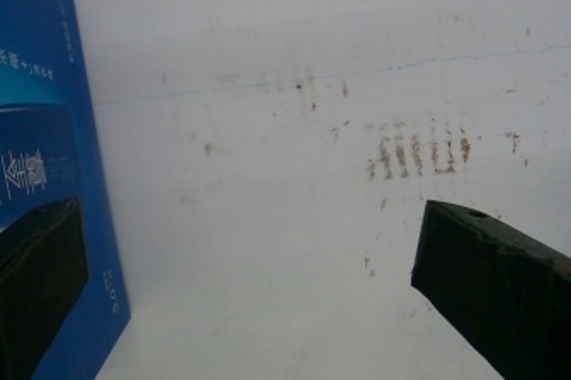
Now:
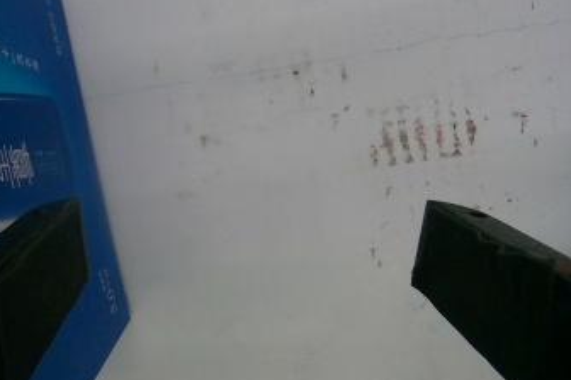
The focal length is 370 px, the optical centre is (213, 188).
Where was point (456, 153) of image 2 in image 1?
[449, 170]
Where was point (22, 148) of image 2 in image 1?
[37, 155]
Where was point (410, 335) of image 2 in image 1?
[399, 342]
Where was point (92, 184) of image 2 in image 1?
[99, 187]
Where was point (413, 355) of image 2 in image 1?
[402, 362]
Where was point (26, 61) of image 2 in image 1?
[42, 71]
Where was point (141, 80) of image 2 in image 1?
[149, 88]
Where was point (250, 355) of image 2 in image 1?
[245, 356]
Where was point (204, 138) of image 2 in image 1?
[208, 146]
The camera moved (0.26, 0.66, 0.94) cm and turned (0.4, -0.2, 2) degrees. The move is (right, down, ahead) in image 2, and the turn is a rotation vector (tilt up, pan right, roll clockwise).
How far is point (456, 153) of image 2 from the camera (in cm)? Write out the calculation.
Same point in image 1: (449, 170)
Lens distortion: small
Without the rotation = (449, 170) rotated by (-0.4, 0.2, -2) degrees = (450, 164)
Parallax in y = 164 − 153 = 11 px
Pixels from centre = 164 − 188 = -24 px
Depth = (focal length × move down − pixels from centre × move ahead) ÷ parallax = (370 × 0.66 − (-24) × 0.94) ÷ 11 = (244.2 − (-22.56)) ÷ 11 = 266.76 ÷ 11 = 24.3 cm
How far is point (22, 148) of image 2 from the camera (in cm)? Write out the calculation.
Same point in image 1: (37, 155)
Lens distortion: small
Without the rotation = (37, 155) rotated by (-0.4, 0.2, -2) degrees = (38, 164)
Parallax in x = 38 − 22 = 16 px
Pixels from centre = 38 − 213 = -175 px
Depth = (focal length × move right − pixels from centre × move ahead) ÷ parallax = (370 × 0.26 − (-175) × 0.94) ÷ 16 = (96.2 − (-164.5)) ÷ 16 = 260.7 ÷ 16 = 16.3 cm
